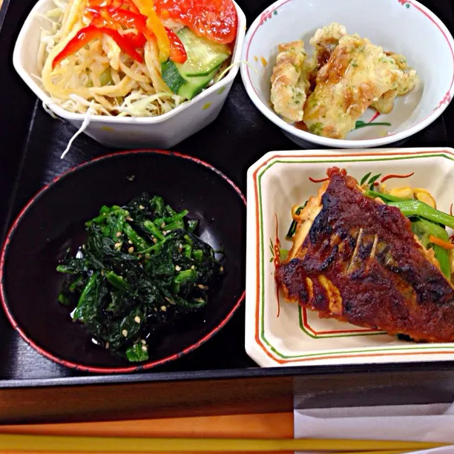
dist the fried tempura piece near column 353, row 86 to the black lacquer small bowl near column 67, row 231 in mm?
170 millimetres
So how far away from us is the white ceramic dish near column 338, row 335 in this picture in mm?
342 millimetres
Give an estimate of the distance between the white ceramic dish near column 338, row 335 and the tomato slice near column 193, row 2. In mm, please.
192 millimetres
